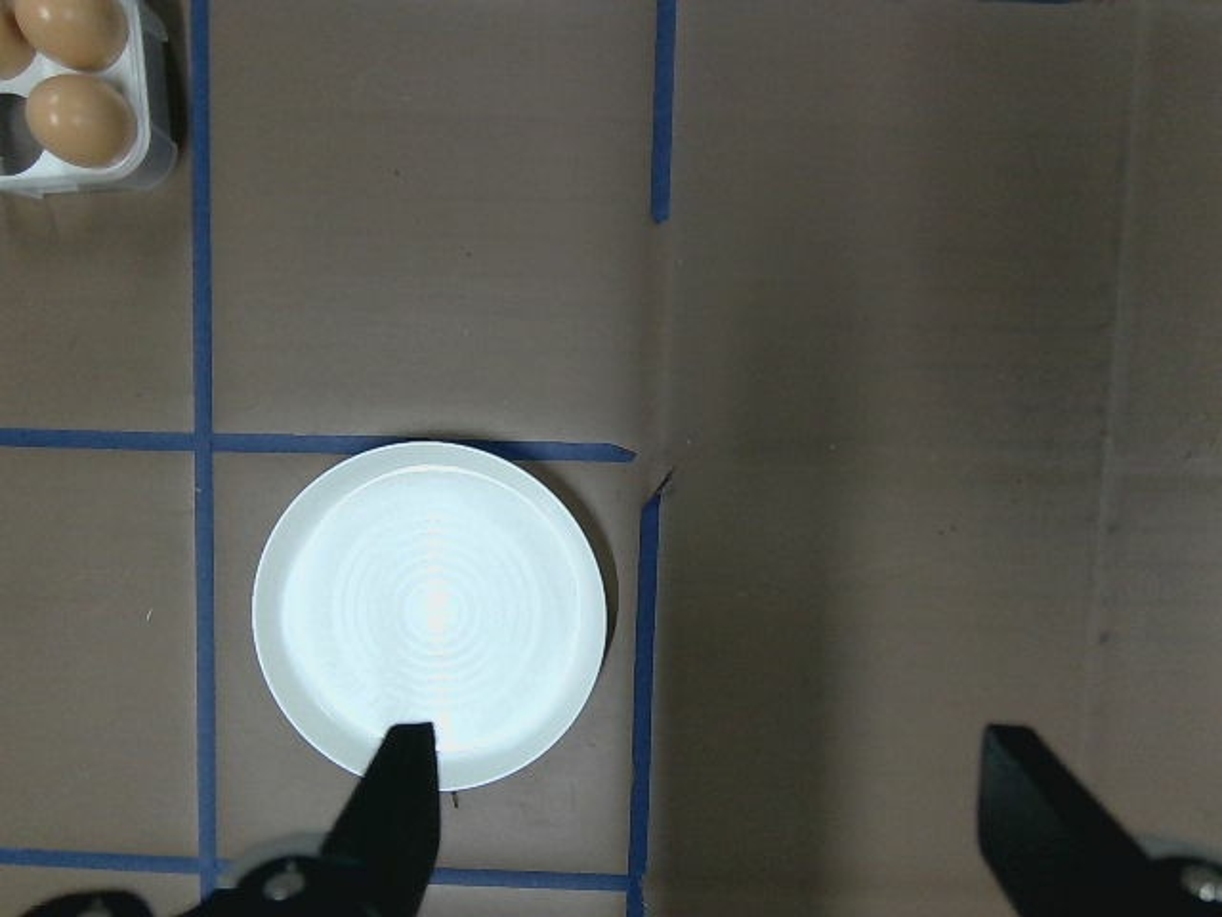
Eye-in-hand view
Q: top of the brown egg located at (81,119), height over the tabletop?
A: 57 millimeters
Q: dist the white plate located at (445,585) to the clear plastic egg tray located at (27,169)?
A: 300 millimeters
